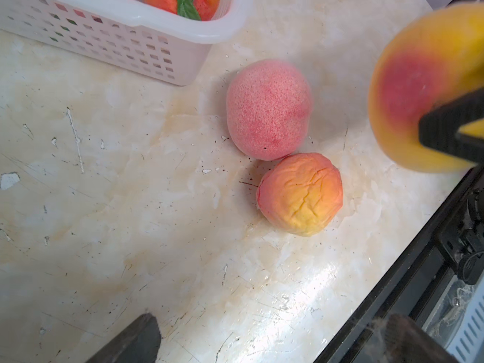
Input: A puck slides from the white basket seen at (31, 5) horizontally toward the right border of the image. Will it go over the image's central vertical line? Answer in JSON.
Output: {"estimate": "yes"}
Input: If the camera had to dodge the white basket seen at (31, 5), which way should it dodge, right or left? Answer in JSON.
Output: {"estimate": "right"}
